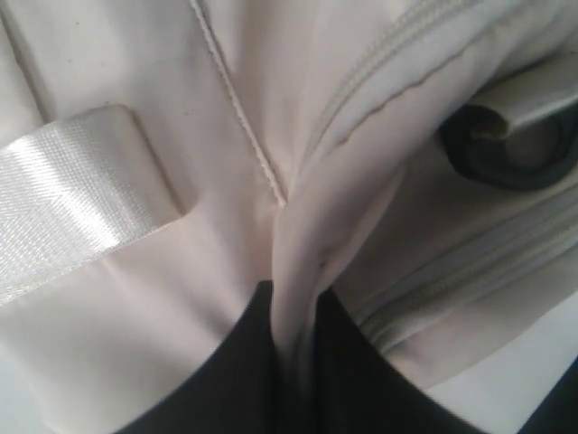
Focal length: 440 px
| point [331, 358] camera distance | 8.0 cm |
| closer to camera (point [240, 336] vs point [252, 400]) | Point [252, 400] |
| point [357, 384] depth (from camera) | 7.2 cm |
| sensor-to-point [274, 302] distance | 10.2 cm |
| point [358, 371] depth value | 7.6 cm |
